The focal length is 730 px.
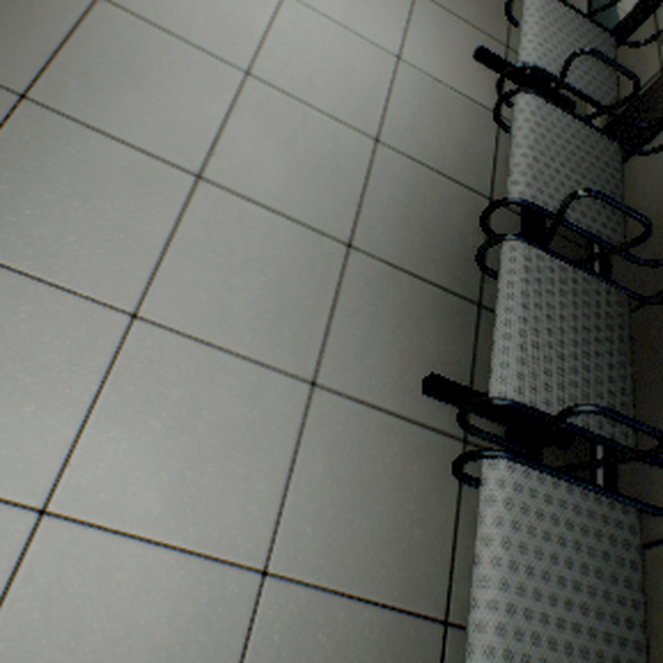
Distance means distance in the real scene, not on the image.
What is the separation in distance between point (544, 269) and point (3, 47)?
1.64 m

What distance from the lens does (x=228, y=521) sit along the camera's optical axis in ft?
6.10

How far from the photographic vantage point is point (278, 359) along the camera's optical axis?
2.09m

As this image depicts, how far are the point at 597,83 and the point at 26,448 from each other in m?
2.17

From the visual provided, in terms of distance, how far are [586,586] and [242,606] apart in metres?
0.77

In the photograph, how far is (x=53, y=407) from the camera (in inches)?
71.5

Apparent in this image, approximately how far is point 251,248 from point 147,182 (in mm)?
340

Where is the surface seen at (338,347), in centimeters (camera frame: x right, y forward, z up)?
(4, 218, -4)

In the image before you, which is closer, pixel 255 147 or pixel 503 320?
pixel 503 320

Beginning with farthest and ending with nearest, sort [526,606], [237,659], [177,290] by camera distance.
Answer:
[177,290] → [237,659] → [526,606]

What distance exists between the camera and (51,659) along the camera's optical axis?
1.62 m

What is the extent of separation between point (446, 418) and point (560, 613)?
0.76 m

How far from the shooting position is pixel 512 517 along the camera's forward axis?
1.61m

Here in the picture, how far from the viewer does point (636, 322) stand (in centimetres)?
243

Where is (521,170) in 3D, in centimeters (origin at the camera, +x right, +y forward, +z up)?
(59, 215, 50)

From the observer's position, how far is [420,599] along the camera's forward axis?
1.96 m

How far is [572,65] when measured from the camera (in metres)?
2.54

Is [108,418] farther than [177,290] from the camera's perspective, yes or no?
No

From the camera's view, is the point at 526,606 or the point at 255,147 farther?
the point at 255,147

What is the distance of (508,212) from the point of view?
2.74 metres

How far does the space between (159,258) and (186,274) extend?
8 cm

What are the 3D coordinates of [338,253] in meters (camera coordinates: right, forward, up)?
(0.04, 2.32, 0.26)

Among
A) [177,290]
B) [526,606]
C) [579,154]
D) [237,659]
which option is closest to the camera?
[526,606]
